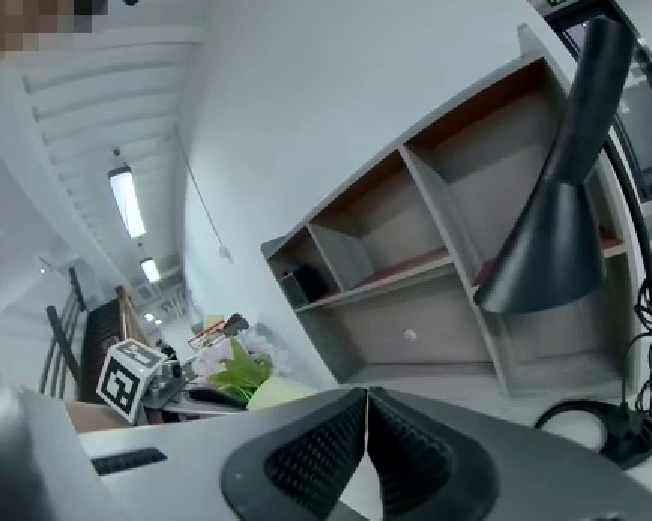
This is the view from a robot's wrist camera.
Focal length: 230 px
### camera-to-spot at column 172, row 209 minus camera-to-spot at column 334, row 482, in m? Answer in JSON.
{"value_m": 3.02}

### Which one's further back, the spot at column 260, row 376 or the black lamp @ column 561, row 198? Answer in JSON.
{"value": "spot at column 260, row 376"}

### Compute the depth of the spot at column 203, row 116 in camera coordinates. Measure in m. Answer in JSON.
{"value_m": 1.35}

### How much greater is the camera distance to the spot at column 256, row 319 than to the spot at column 287, row 325, in m? Answer in JSON.
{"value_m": 0.45}

### For the log: distance between the spot at column 287, row 325 and the black lamp @ column 561, row 198, in m? Answer in JSON.
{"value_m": 1.44}

### Depth to the spot at column 196, row 255, please. Measure in m. Answer in JSON.
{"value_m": 2.77}

### Quick check: how far is the spot at column 334, row 482 from the spot at column 203, row 116, in m? Answer in JSON.
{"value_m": 1.85}

